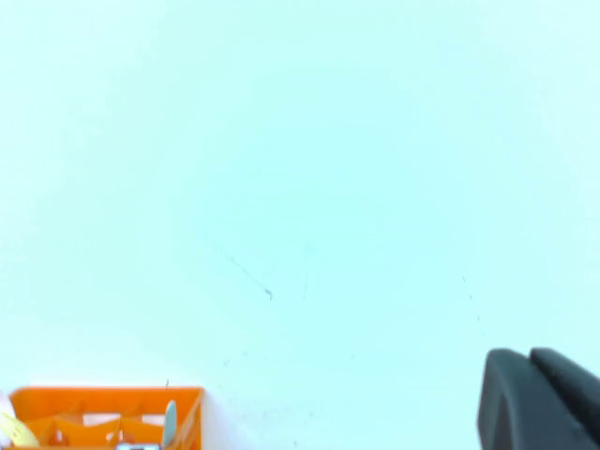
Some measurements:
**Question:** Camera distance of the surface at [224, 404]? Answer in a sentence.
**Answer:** The distance from the camera to the surface at [224, 404] is 62.9 cm.

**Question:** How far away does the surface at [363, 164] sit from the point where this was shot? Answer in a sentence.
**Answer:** From the lens, the surface at [363, 164] is about 59.1 cm away.

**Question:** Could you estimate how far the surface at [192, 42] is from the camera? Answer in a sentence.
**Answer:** The z-distance from the camera to the surface at [192, 42] is 57.1 cm.

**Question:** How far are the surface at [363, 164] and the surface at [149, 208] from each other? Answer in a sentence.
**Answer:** The direct distance between the surface at [363, 164] and the surface at [149, 208] works out to 22.8 cm.

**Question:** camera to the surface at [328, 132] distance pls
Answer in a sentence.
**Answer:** The distance between the lens and the surface at [328, 132] is 58.6 cm.

